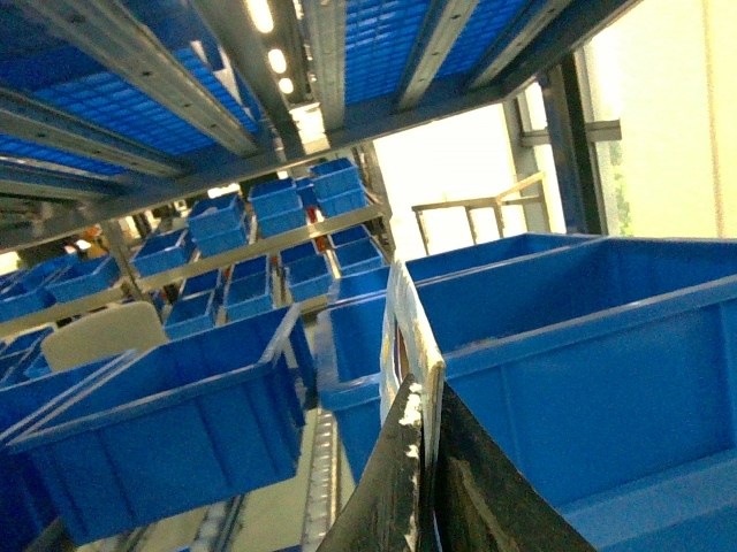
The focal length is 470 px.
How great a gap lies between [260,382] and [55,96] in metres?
0.39

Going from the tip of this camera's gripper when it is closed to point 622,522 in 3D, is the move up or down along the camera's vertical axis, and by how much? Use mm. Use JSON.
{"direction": "down", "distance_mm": 169}

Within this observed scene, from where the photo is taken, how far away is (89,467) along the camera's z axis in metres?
0.59

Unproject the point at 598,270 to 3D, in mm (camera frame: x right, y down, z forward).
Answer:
(334, -24, 721)

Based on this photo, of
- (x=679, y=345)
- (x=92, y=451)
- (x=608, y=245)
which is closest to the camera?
(x=679, y=345)

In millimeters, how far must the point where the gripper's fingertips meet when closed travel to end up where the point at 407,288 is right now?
39

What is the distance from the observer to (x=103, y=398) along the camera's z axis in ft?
2.41

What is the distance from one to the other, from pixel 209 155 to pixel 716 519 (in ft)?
2.80

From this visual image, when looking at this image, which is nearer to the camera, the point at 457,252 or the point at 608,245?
the point at 608,245

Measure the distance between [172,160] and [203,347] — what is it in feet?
1.27

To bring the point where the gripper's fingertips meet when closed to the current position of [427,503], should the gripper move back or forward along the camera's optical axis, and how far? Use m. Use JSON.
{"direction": "back", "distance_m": 0.023}

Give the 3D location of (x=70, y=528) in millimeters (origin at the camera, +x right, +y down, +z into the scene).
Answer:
(-407, 317, 601)

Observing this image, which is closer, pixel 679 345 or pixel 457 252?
pixel 679 345

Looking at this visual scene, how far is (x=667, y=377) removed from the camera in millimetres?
385

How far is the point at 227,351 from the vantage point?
97.7 cm

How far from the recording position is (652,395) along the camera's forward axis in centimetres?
38.7

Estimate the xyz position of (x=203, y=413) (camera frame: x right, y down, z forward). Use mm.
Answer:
(-229, 163, 592)

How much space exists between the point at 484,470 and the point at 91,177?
909 mm

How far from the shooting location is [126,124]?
0.59m

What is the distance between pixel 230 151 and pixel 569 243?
0.60 meters

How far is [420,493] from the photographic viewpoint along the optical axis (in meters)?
0.08

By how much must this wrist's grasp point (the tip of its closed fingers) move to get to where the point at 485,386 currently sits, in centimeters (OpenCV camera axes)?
(6.9, 5.4, 25.3)

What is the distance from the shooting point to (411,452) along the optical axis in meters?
0.07

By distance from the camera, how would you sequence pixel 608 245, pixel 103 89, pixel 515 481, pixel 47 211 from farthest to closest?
pixel 47 211, pixel 608 245, pixel 103 89, pixel 515 481

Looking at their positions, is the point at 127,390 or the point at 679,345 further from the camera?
the point at 127,390

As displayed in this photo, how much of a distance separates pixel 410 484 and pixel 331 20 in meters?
0.44

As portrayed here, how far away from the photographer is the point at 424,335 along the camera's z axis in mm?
100
